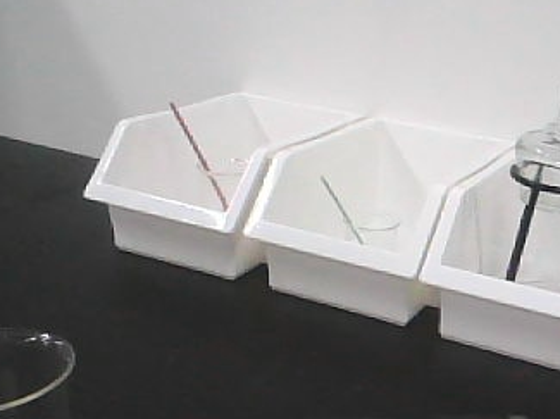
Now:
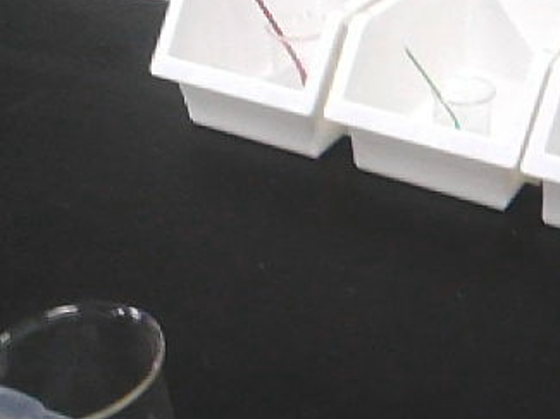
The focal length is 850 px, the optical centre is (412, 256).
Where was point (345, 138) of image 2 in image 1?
[262, 265]
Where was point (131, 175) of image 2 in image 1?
[52, 284]
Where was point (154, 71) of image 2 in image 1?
[86, 195]
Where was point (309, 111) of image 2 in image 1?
[230, 228]
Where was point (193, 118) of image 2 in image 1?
[120, 244]
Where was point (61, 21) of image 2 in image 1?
[0, 167]
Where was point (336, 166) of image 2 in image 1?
[253, 288]
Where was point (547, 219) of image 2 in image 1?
[443, 333]
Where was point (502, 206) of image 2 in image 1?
[403, 321]
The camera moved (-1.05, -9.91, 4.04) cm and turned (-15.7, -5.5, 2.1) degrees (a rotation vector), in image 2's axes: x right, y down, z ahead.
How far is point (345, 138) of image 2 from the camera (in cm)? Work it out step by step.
In image 1: (262, 265)
Lens distortion: small
Corrected for the turn = (262, 265) rotated by (15.7, 5.5, -2.1) degrees = (338, 32)
Parallax in y = 32 − 138 = -106 px
Pixels from centre = 32 − 256 = -224 px
Depth = (focal length × move down − pixels from centre × move ahead) ÷ parallax = (850 × (-9.91) − (-224) × 4.04) ÷ (-106) = (-8423.5 − (-904.96)) ÷ (-106) = -7518.54 ÷ (-106) = 70.9 cm
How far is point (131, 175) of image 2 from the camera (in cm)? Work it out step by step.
In image 1: (52, 284)
Lens distortion: small
Corrected for the turn = (52, 284) rotated by (15.7, 5.5, -2.1) degrees = (134, 62)
Parallax in y = 62 − 175 = -113 px
Pixels from centre = 62 − 256 = -194 px
Depth = (focal length × move down − pixels from centre × move ahead) ÷ parallax = (850 × (-9.91) − (-194) × 4.04) ÷ (-113) = (-8423.5 − (-783.76)) ÷ (-113) = -7639.74 ÷ (-113) = 67.6 cm
